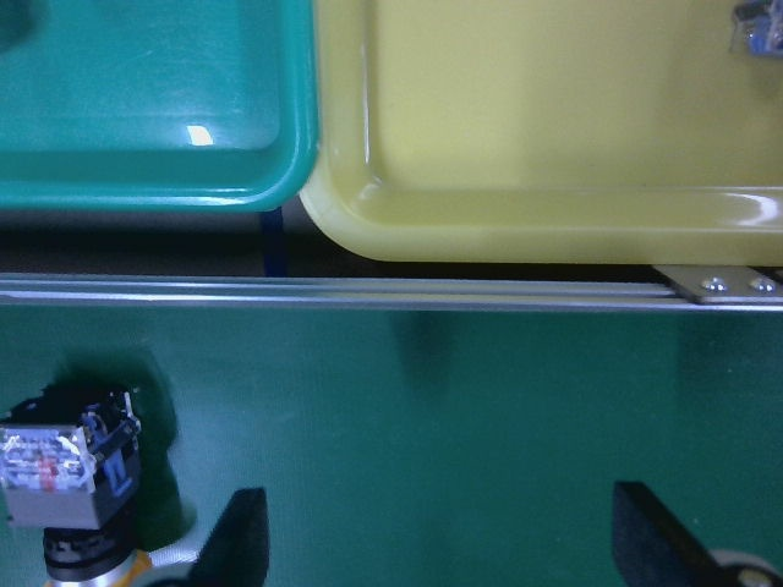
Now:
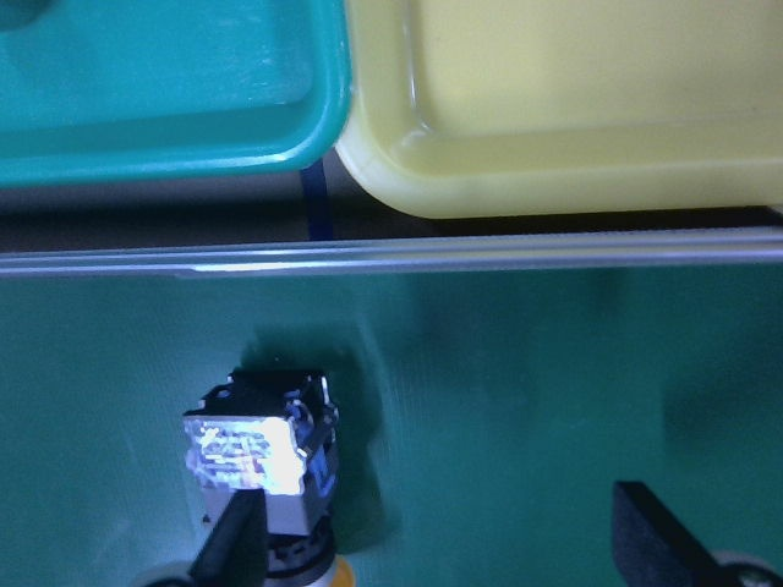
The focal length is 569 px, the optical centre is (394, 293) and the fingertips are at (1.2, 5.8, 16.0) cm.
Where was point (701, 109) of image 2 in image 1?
[604, 182]
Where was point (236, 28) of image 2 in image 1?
[210, 80]
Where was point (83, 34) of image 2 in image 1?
[56, 69]
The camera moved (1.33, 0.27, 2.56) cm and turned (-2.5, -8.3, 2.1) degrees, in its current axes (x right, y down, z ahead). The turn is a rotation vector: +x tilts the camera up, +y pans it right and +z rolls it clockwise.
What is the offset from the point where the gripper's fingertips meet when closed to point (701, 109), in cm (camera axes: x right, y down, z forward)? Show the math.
In image 1: (604, 182)
Lens distortion: small
With the camera's turn undone = (604, 182) rotated by (2.5, 8.3, -2.1) degrees = (701, 138)
Parallax in y = 138 − 109 = 29 px
Pixels from centre = 138 − 293 = -155 px
Depth = (focal length × move down − pixels from centre × move ahead) ÷ parallax = (569 × 0.27 − (-155) × 2.56) ÷ 29 = (153.63 − (-396.8)) ÷ 29 = 550.43 ÷ 29 = 19.0 cm
Right of the camera = (x − centre x) × depth ÷ focal length = (701 − 394) × 19.0 ÷ 569 = 10.3 cm
Down from the camera = (y − centre y) × depth ÷ focal length = (109 − 293) × 19.0 ÷ 569 = -6.1 cm
From the fingertips = (right, down, depth) − fingertips = (10.3, -6.1, 19.0) − (1.2, 5.8, 16.0) = (9.1, -11.9, 3.0) cm
Between the fingers? no
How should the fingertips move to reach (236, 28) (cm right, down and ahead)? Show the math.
In image 1: (210, 80)
Lens distortion: small
With the camera's turn undone = (210, 80) rotated by (2.5, 8.3, -2.1) degrees = (287, 65)
Parallax in x = 287 − 236 = 51 px
Pixels from centre = 287 − 394 = -107 px
Depth = (focal length × move right − pixels from centre × move ahead) ÷ parallax = (569 × 1.33 − (-107) × 2.56) ÷ 51 = (756.77 − (-273.92)) ÷ 51 = 1030.69 ÷ 51 = 20.2 cm
Right of the camera = (x − centre x) × depth ÷ focal length = (236 − 394) × 20.2 ÷ 569 = -5.6 cm
Down from the camera = (y − centre y) × depth ÷ focal length = (28 − 293) × 20.2 ÷ 569 = -9.4 cm
From the fingertips = (right, down, depth) − fingertips = (-5.6, -9.4, 20.2) − (1.2, 5.8, 16.0) = (-6.8, -15.2, 4.2) cm
Between the fingers? no
